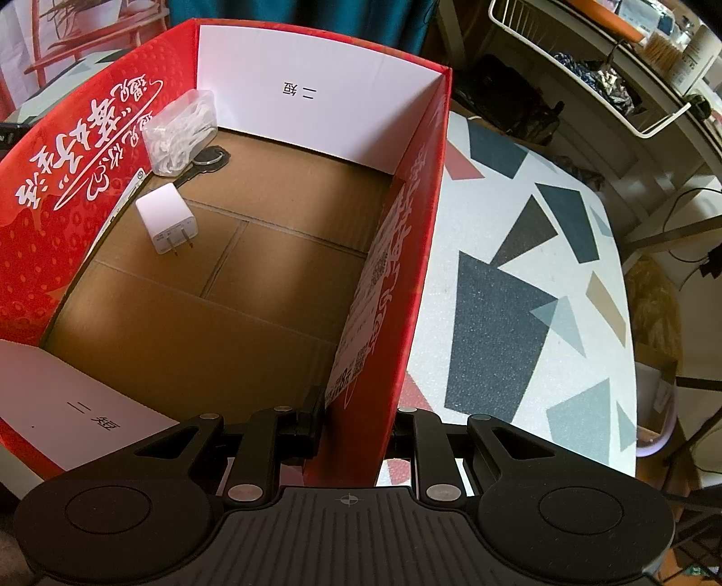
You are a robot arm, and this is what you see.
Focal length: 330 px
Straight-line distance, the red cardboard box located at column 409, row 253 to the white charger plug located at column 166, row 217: 0.18 m.
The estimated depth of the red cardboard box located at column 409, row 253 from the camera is 0.11 m.
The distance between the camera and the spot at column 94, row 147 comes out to 0.16 m.
